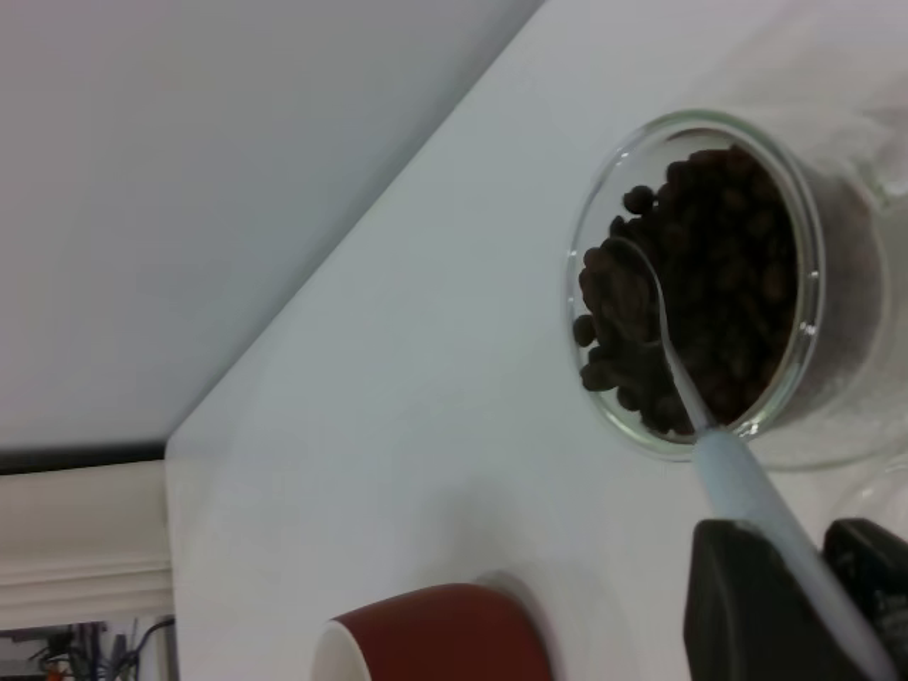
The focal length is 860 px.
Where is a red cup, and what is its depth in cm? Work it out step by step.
Location: (451, 632)
Opposite edges: (324, 632), (535, 632)
Span in pixels = 535 - 324 = 211 px
Physical span ~ 9.4 cm
Distance = focal length * physical span / span in pixels = 860 * 9.4 / 211 = 38.3 cm
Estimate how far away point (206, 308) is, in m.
0.665
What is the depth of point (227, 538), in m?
0.786
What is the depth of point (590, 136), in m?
0.366
